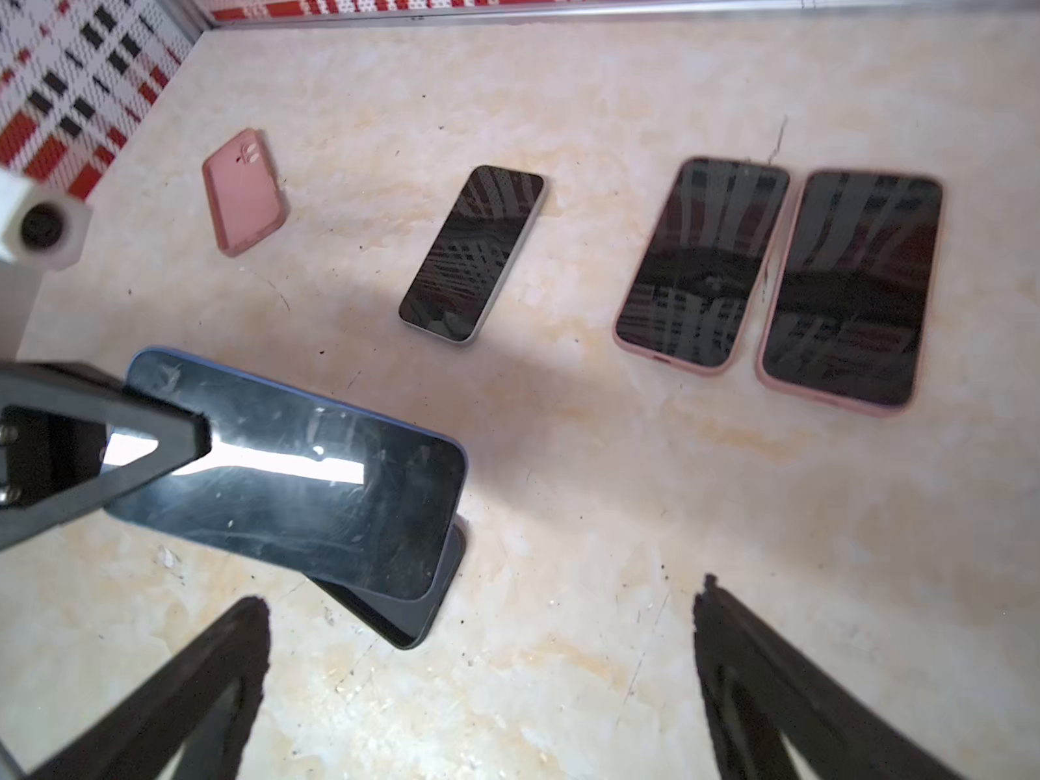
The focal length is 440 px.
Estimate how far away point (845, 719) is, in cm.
6.2
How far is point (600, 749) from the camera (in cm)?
22.2
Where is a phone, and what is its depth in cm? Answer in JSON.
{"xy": [463, 272], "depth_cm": 34.0}
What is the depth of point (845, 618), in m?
0.213
